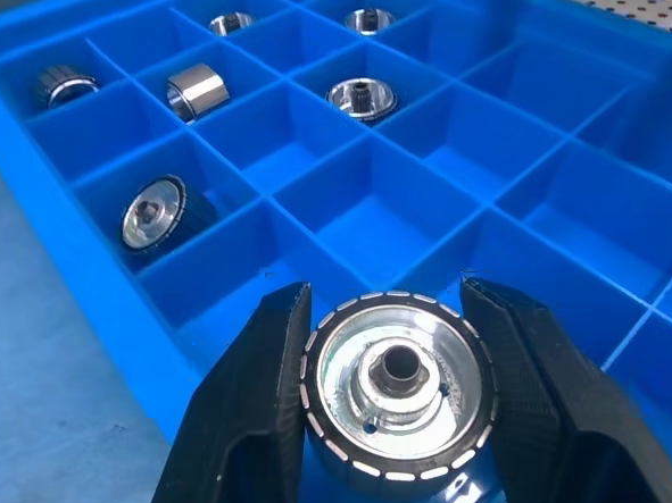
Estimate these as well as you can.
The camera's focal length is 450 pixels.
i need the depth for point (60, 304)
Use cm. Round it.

19 cm

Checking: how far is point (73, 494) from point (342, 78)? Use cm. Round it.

21 cm

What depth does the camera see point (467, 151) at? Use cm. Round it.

21 cm

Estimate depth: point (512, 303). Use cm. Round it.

9 cm

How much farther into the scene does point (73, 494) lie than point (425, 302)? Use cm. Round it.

5 cm

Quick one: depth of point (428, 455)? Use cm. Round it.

8 cm

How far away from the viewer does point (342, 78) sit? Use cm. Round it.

23 cm

